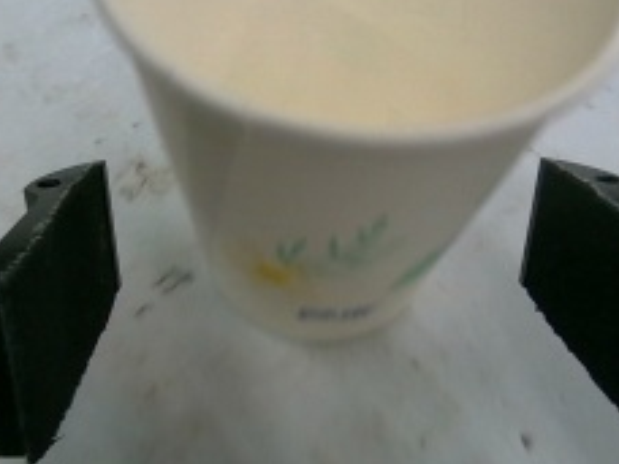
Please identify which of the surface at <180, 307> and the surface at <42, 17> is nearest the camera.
The surface at <180, 307>.
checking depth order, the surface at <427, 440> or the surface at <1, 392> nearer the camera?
The surface at <1, 392>.
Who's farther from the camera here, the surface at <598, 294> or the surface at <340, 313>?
The surface at <340, 313>.
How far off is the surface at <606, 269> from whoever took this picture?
8.4 cm.
